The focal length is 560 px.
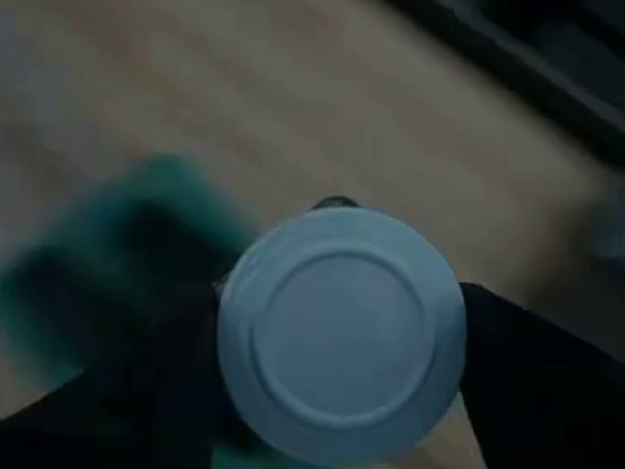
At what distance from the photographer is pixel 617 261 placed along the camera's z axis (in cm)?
36.4

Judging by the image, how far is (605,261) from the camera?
1.218 feet

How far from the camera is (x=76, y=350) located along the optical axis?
0.254m

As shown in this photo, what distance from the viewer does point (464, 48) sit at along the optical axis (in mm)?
426

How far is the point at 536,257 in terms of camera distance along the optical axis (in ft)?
1.279

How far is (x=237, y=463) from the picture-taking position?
326 mm

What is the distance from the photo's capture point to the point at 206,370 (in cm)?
8.5

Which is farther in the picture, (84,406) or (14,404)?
(14,404)

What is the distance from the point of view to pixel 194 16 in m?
0.405

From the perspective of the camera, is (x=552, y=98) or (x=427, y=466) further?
(x=552, y=98)

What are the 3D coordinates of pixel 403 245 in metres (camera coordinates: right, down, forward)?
(0.016, 0.002, 0.101)

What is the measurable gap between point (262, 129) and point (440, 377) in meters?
0.311

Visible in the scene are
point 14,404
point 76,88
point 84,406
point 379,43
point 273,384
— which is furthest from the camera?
point 379,43

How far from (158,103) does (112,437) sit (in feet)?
1.172

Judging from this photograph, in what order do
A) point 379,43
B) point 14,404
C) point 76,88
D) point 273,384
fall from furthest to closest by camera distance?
point 379,43
point 76,88
point 14,404
point 273,384

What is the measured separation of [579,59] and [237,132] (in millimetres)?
276

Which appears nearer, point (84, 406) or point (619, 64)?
point (84, 406)

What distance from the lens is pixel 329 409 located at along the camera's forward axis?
0.095 m

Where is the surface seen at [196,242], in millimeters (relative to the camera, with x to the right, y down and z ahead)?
(-57, 4, 272)

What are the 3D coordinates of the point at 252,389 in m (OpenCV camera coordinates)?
(-0.010, 0.026, 0.095)

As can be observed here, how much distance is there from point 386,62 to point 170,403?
386 millimetres

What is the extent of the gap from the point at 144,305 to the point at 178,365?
203mm
